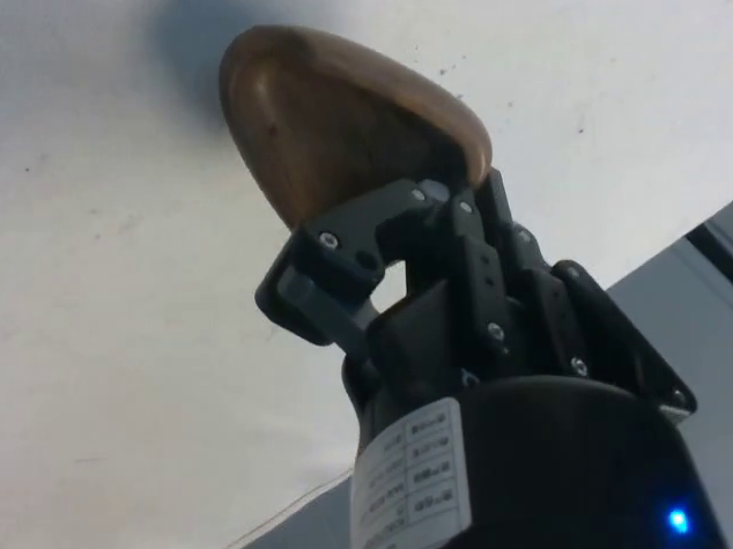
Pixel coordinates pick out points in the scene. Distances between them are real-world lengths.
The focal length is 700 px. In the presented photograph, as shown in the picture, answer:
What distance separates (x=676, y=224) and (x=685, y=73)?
19.5cm

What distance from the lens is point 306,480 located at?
0.61 metres

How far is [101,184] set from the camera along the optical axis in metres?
0.28

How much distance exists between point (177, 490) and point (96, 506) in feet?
0.19

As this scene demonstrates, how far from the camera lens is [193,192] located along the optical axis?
0.996 feet

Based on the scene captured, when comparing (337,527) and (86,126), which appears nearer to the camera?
(86,126)

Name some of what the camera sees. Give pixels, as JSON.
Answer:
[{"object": "cup", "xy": [342, 136]}]

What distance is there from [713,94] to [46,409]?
0.44 meters

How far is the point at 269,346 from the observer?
0.42 metres

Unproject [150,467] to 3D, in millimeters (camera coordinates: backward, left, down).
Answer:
(-462, 141, 127)

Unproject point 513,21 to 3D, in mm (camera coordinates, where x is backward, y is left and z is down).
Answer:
(-321, -66, -114)

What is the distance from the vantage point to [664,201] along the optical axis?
0.54m

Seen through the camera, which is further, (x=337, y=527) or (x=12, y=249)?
(x=337, y=527)

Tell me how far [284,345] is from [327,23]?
21.2 cm

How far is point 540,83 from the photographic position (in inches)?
14.29

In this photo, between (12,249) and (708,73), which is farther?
(708,73)

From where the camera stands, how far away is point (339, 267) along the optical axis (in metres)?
0.15

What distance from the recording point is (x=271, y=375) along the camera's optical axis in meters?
0.45
